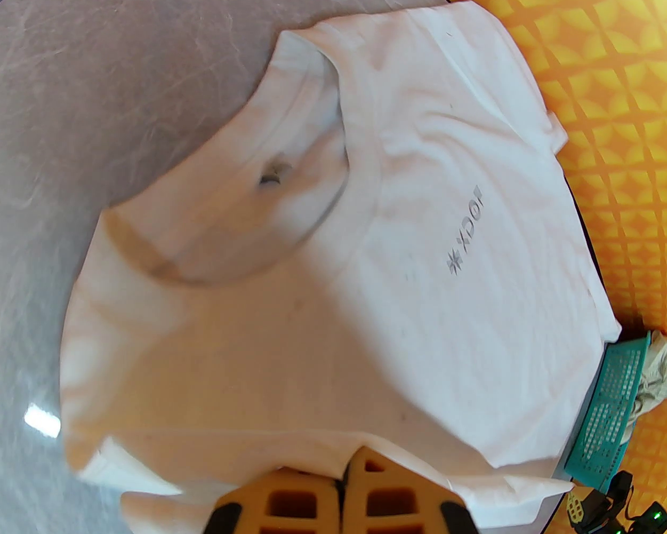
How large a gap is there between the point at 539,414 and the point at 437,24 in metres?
0.473

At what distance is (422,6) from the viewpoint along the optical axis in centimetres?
24.7

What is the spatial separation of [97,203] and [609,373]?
0.793 metres

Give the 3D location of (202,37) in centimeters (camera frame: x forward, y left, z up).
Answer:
(15.5, 7.2, 12.8)

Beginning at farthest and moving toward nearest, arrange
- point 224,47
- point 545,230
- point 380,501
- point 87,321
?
point 545,230, point 224,47, point 87,321, point 380,501

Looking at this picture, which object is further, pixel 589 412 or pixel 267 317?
pixel 589 412

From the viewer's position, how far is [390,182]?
22.6 cm

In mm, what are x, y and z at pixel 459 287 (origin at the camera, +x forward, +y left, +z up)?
(268, -99, -16)

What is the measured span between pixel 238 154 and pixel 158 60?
0.072m

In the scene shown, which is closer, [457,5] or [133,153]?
[133,153]

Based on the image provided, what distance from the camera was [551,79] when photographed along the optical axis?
0.294 meters

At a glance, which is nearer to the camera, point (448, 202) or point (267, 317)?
point (267, 317)

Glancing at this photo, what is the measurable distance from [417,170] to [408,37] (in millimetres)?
115

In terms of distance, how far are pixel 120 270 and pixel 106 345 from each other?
3.6 centimetres

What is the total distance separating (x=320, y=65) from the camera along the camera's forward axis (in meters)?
0.193

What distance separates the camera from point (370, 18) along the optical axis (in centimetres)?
21.2

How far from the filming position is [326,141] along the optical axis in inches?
7.83

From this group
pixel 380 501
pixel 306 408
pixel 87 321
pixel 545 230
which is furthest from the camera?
pixel 545 230

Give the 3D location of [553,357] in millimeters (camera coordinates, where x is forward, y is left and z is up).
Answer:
(392, -290, -117)

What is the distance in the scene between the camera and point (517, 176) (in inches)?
12.54

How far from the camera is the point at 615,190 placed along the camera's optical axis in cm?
35.7

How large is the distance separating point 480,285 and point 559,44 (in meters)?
0.273

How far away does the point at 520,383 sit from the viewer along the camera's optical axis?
1.125 ft
